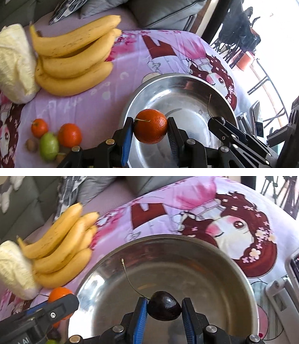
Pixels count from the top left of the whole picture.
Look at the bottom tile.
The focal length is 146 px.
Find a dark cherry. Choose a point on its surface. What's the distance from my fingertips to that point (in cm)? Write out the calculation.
Where the fingertips would meet: pixel (164, 303), depth: about 12.9 cm
Dark cherry: pixel (164, 306), depth: about 11.2 cm
Ahead = object depth - fingertip depth = 11.2 - 12.9 = -1.7 cm
Right of the fingertips: about 0.0 cm
Down from the fingertips: about -0.2 cm
Distance = sqrt(ahead^2 + right^2 + down^2) = sqrt((-1.7)^2 + 0.0^2 + (-0.2)^2) = 1.7 cm
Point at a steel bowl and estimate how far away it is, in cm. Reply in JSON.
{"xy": [231, 267], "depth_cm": 14.8}
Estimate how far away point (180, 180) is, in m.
0.401
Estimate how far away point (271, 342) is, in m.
0.108
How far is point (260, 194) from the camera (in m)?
0.252
